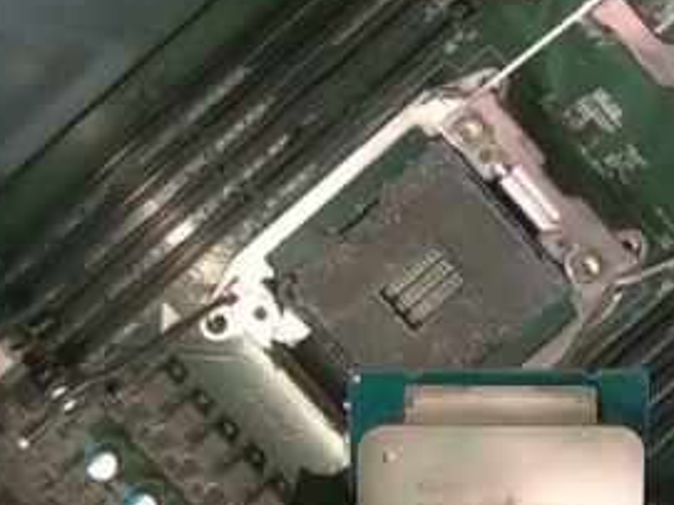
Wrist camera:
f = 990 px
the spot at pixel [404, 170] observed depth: 25.5 cm
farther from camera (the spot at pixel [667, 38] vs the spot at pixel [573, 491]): the spot at pixel [667, 38]
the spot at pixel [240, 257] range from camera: 26.3 cm
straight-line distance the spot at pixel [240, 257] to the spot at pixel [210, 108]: 4.0 cm
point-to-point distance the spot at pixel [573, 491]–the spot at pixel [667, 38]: 14.6 cm
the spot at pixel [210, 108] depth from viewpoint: 25.5 cm
